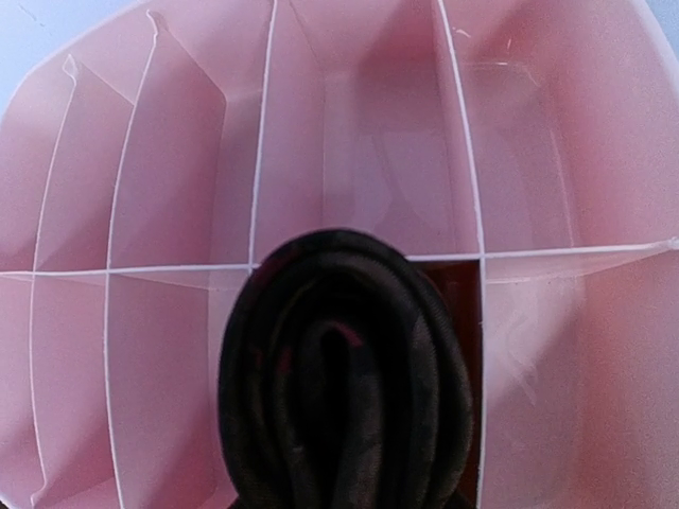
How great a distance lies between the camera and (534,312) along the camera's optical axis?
0.14m

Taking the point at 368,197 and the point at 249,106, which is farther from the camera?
the point at 249,106

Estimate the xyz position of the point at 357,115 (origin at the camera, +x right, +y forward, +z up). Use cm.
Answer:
(0.6, 16.6, 6.6)

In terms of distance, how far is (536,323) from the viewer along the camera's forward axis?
0.13 meters

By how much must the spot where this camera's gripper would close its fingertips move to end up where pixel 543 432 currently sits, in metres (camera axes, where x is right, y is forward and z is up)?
(0.084, 0.033, -0.022)

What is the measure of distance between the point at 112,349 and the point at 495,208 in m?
0.16

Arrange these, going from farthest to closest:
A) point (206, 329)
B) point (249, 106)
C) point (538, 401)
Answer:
point (249, 106) > point (206, 329) > point (538, 401)

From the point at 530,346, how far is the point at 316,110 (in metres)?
0.14

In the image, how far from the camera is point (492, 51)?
151 millimetres

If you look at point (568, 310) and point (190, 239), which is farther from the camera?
point (190, 239)

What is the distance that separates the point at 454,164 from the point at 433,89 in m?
0.05

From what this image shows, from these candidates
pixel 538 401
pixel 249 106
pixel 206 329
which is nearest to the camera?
pixel 538 401

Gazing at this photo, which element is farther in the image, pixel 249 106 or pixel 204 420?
pixel 249 106

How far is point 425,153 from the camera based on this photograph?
15.5 centimetres

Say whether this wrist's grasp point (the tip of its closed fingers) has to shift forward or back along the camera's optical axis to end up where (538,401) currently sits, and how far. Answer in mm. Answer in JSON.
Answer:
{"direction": "forward", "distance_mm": 36}

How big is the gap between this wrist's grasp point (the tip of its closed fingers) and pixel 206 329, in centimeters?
9.2

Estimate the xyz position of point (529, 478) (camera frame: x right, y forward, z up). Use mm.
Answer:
(81, 122, -100)

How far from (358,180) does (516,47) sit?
0.11 meters

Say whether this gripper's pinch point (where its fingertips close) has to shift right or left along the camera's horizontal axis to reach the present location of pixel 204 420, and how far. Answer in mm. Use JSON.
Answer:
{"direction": "left", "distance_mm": 66}

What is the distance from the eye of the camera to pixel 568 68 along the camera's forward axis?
13.3cm

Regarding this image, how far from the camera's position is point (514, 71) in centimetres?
15.2

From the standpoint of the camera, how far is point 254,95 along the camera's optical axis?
0.592 ft

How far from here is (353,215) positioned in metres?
0.16

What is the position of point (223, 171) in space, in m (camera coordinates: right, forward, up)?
(-0.063, 0.177, 0.042)

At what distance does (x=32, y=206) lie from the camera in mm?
140

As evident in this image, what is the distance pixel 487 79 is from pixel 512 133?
0.106 ft
